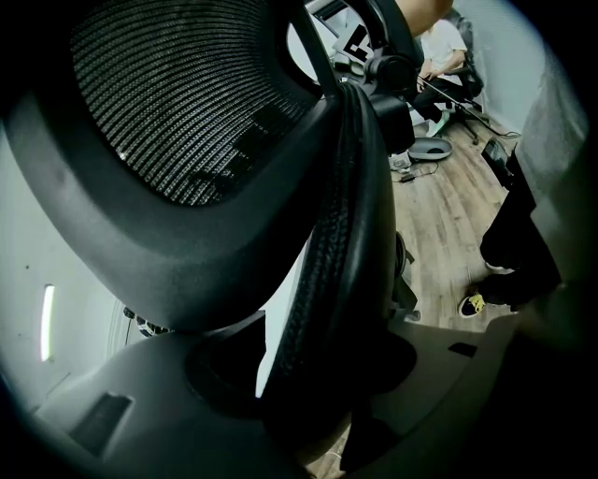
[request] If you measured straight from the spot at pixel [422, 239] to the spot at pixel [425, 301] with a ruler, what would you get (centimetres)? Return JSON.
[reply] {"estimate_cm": 41.3}
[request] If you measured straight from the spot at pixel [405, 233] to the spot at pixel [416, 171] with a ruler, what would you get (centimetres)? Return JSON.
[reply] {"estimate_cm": 62.7}
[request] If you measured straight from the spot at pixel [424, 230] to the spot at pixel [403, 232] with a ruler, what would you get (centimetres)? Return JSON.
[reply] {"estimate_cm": 15.6}
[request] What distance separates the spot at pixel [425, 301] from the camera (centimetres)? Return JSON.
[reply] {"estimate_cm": 64.9}
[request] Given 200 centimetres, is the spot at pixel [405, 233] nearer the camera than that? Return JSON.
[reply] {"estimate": true}
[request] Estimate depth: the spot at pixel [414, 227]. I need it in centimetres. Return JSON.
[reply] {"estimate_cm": 85.7}
